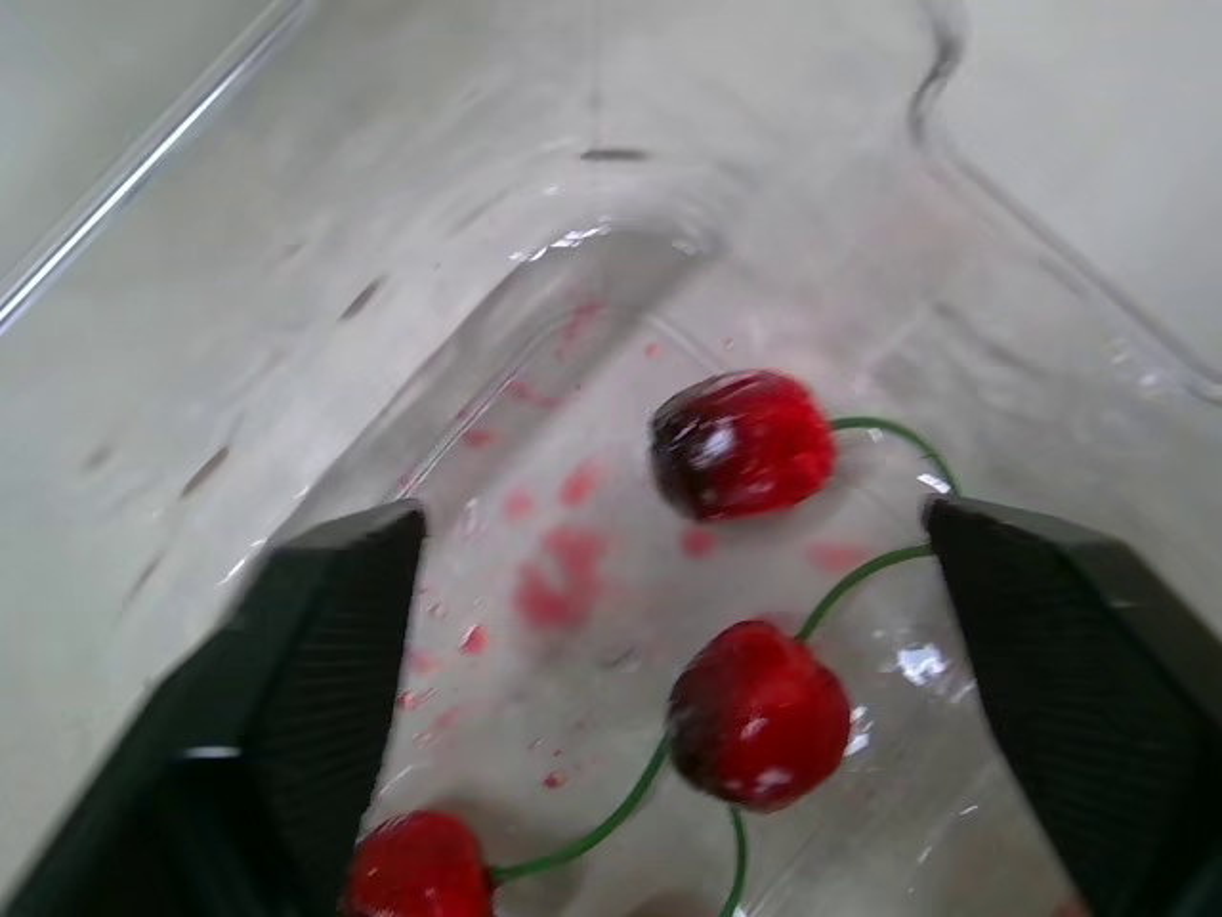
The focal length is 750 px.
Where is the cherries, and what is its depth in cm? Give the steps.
Position in the image: (741, 444)
Edge pixels: (651, 467), (829, 423)
Apparent size = sqrt((829 - 651)**2 + (467 - 423)**2) = 183 px
Actual size ~ 3.2 cm
Depth = focal length * actual size / apparent size = 750 * 3.2 / 183 = 13.1 cm
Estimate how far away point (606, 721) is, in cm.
13.7
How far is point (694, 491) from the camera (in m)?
0.130
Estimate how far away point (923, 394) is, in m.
0.138
